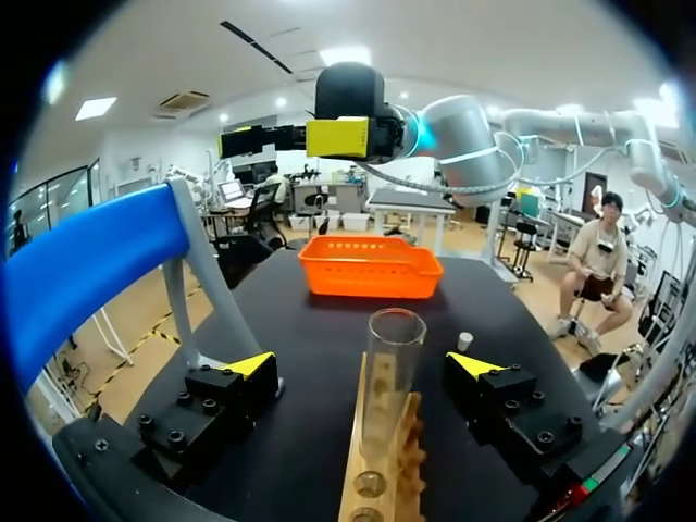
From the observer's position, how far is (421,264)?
56.9 centimetres

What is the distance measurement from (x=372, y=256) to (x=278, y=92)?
409.8 cm

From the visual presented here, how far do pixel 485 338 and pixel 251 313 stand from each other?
443mm

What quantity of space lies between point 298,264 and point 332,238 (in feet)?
0.43

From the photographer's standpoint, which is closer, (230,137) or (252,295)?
(230,137)

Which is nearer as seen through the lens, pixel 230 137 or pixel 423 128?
pixel 230 137

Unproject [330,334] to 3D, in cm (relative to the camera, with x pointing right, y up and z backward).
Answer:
(-4.8, -10.5, -37.6)

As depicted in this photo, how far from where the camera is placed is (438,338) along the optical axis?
1.194 ft

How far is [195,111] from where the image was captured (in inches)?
106.81

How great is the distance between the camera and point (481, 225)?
4450 millimetres

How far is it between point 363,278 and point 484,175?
0.966 feet

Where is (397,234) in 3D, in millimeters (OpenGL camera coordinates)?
(431, 419, -2524)

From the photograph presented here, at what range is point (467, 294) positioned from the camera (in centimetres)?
49.6

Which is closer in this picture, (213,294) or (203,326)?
(213,294)

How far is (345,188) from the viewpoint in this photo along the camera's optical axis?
362.7 centimetres

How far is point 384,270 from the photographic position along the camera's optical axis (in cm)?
44.3

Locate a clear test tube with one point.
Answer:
[388, 381]

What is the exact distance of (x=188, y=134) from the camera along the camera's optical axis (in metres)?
3.49
